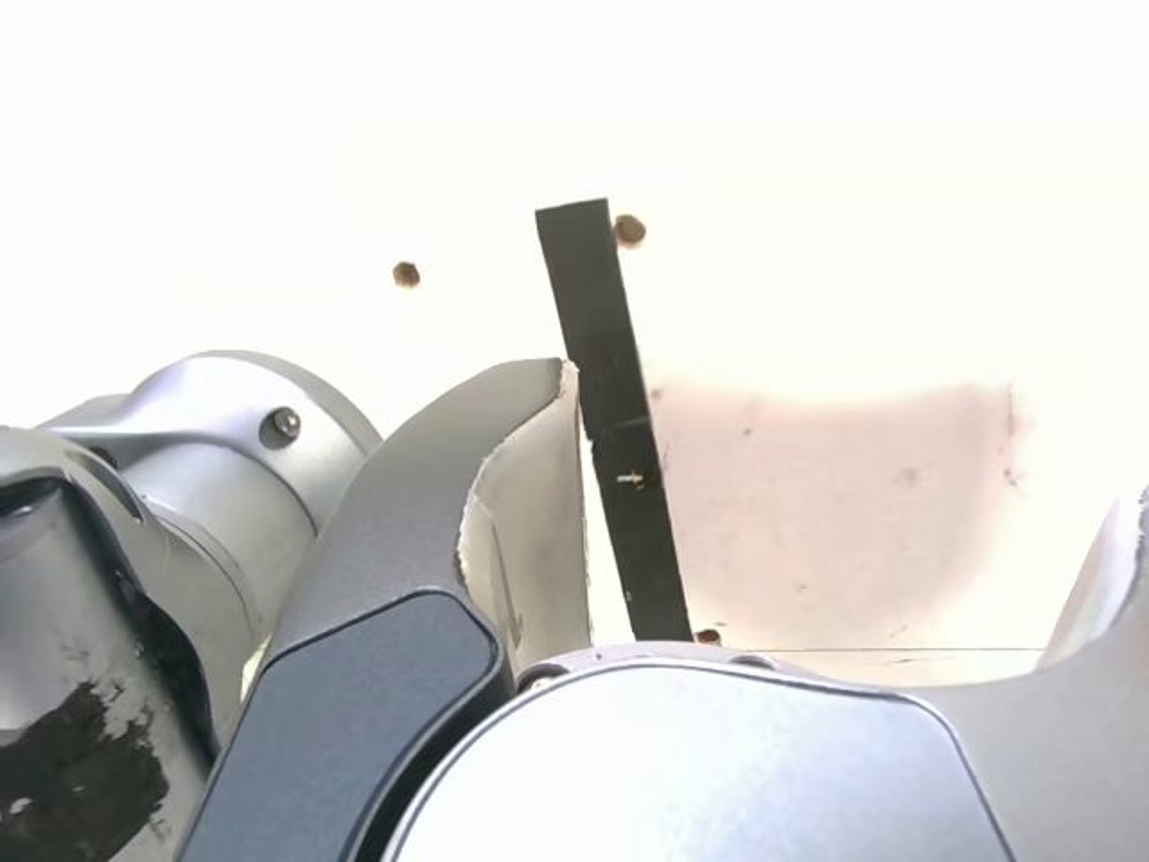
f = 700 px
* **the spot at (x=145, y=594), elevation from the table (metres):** 0.08
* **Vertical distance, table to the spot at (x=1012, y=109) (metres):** 0.00
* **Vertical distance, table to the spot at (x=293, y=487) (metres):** 0.02
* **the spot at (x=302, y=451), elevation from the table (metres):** 0.02
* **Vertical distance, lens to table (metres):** 0.18
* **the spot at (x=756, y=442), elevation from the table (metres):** 0.00
